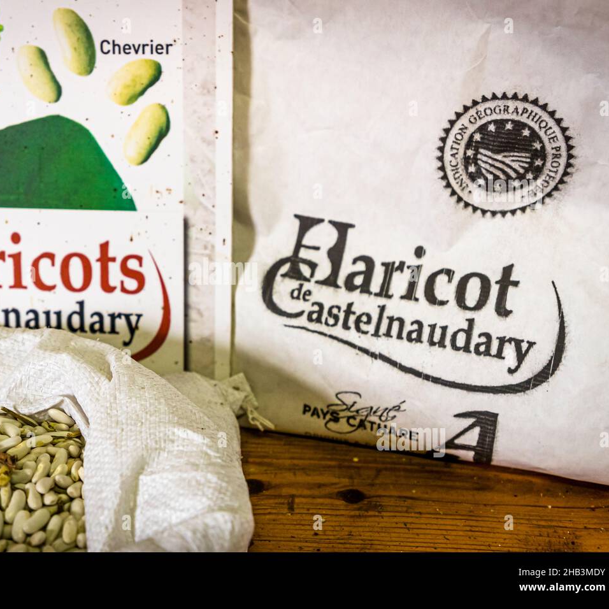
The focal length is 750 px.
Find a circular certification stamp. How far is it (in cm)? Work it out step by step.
Pixel: (504, 154)
Endpoints: (439, 167), (570, 139)
Apparent size = sqrt((570 - 439)**2 + (167 - 139)**2) = 134 px
True size ~ 7.8 cm
Distance = focal length * true size / apparent size = 750 * 7.8 / 134 = 43.7 cm
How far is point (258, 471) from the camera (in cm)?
46.6
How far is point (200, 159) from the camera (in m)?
0.476
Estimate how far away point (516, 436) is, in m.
0.464
